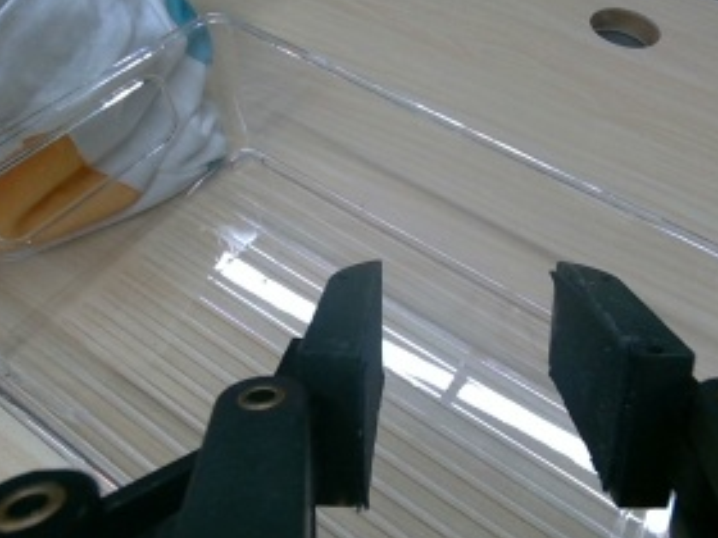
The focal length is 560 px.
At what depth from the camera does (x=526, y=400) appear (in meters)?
0.219

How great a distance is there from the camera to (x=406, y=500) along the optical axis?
7.82 inches

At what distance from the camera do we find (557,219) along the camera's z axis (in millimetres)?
272

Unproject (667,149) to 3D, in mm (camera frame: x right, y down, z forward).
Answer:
(176, -68, 300)

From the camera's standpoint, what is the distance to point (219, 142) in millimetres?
291

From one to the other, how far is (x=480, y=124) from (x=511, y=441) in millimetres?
182

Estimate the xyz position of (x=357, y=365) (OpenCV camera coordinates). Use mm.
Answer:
(0, 13, 73)

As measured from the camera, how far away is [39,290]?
25.5cm

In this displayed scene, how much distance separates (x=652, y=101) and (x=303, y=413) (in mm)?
340

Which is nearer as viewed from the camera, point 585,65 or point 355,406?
point 355,406

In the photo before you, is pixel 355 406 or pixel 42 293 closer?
pixel 355 406

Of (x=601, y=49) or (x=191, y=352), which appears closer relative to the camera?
(x=191, y=352)

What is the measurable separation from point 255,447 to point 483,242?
0.218 m

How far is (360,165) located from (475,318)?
10.7 centimetres

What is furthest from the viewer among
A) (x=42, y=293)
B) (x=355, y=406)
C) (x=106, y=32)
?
(x=42, y=293)

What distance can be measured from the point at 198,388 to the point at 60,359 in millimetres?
58

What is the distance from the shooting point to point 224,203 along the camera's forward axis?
282 mm

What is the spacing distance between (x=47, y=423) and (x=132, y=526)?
0.181 meters

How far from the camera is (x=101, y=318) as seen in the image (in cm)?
24.6

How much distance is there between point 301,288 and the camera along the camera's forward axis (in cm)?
25.3

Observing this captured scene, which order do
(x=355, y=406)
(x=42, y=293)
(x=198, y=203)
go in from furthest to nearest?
(x=198, y=203), (x=42, y=293), (x=355, y=406)

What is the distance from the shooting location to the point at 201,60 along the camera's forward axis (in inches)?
11.23

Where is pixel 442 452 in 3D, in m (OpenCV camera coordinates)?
(0.032, 0.069, 0.208)
